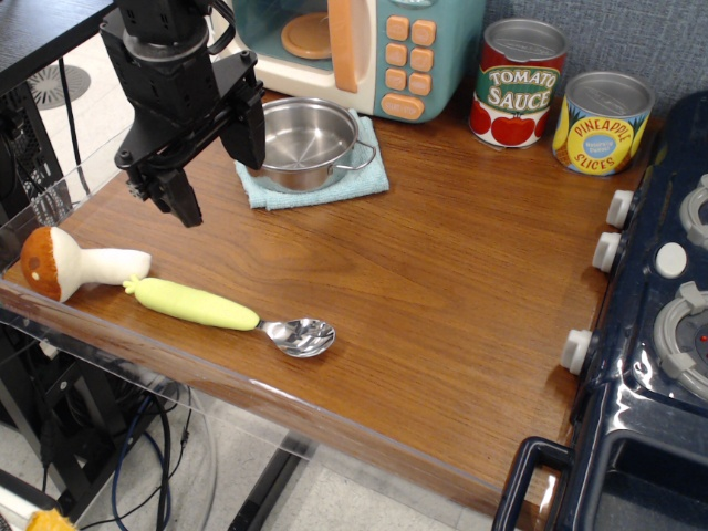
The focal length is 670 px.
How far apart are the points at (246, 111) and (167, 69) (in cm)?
6.7
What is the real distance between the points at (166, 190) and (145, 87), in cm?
5.2
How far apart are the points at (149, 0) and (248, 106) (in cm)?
9.4
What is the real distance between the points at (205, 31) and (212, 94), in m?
0.040
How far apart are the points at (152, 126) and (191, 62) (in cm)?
4.2
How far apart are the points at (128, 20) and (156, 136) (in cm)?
5.9
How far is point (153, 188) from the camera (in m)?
0.352
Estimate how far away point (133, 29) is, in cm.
30.5
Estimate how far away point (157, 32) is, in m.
0.303
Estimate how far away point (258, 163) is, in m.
0.411
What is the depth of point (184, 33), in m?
0.303
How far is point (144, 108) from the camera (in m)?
0.352
